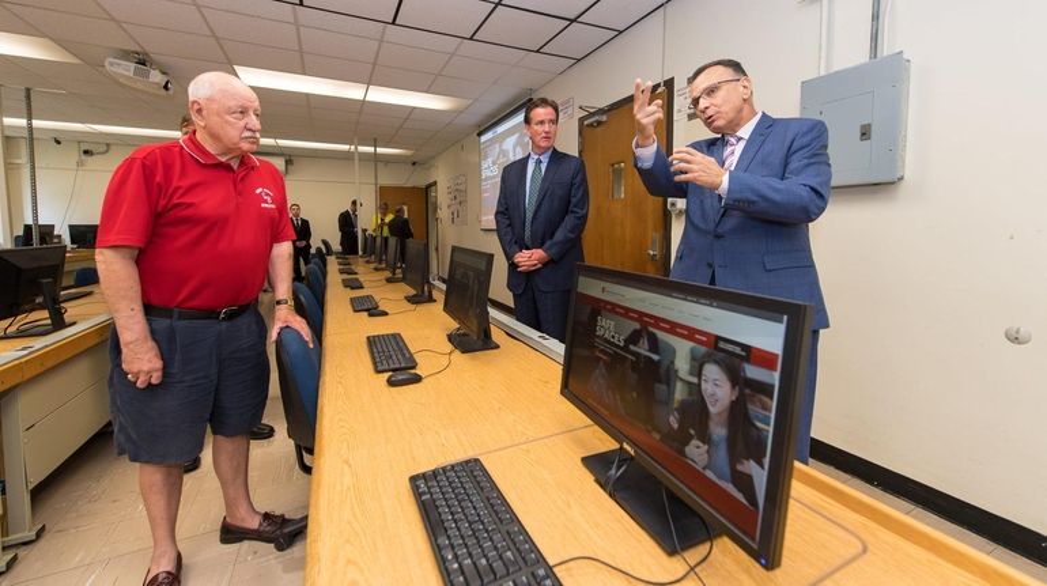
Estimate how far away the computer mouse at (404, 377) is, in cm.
140.0
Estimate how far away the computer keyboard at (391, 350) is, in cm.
165.2
